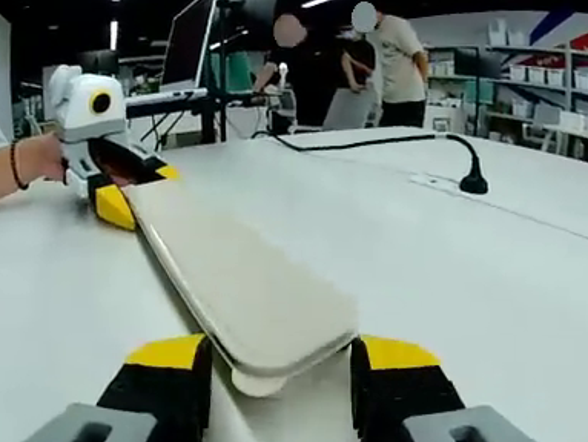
> Work out whether the case seen at (232, 286) or the monitor seen at (191, 39) is the more distant one.
The monitor is deeper.
> Estimate how far from the lens the surface at (465, 376) is. Use centimetres.
About 11.6 centimetres from the camera.
> Determine whether the surface at (294, 154) is positioned farther from the camera than the surface at (62, 82). (Y/N)
Y.
> Who's farther from the camera here, the surface at (184, 258) or the surface at (114, 31)?
the surface at (114, 31)
> Is the surface at (375, 218) more than 40 centimetres from where the picture was taken? (Y/N)
N.
> Using depth, how far is the monitor seen at (191, 39) from the surface at (184, 258) in centimetres?
My estimate is 67.7 centimetres.
> camera to the surface at (281, 361) distance pls
Use centimetres.
Estimated at 9.5 centimetres.
